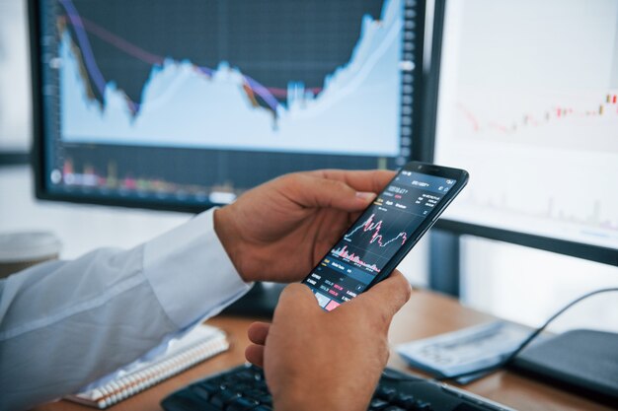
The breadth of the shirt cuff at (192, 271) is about 71 mm.
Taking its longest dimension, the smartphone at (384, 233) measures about 148 mm.
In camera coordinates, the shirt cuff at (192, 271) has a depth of 766 mm.
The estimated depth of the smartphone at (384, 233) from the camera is 716 mm.
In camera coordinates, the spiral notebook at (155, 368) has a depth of 764 mm.
